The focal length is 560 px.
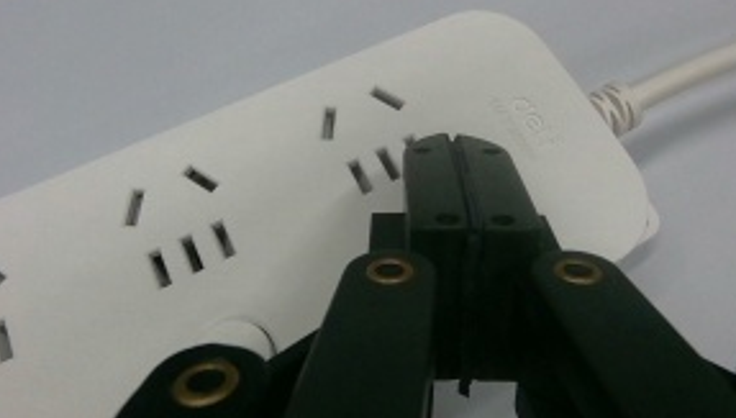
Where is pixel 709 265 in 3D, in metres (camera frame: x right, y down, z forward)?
(0.086, 0.014, 0.133)

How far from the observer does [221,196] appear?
0.112m

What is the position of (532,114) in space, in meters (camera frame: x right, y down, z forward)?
(0.035, -0.020, 0.117)

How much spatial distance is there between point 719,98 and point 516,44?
73 mm

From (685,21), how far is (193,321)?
0.536ft

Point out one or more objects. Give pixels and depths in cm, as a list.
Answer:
- power strip [188,224]: 11.0 cm

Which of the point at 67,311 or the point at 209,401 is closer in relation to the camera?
the point at 209,401

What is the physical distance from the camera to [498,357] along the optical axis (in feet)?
0.273

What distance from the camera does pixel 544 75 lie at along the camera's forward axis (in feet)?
0.396

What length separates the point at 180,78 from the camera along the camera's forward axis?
16.3cm

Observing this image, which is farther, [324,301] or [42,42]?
[42,42]

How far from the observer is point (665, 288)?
131 millimetres

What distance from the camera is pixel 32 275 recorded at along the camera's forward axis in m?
0.107

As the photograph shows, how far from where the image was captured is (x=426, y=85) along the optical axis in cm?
12.1

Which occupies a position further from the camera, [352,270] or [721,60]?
[721,60]

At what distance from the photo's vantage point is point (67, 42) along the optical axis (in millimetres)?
170

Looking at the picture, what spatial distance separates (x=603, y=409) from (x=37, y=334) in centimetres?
9.5

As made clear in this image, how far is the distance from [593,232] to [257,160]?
0.069 meters
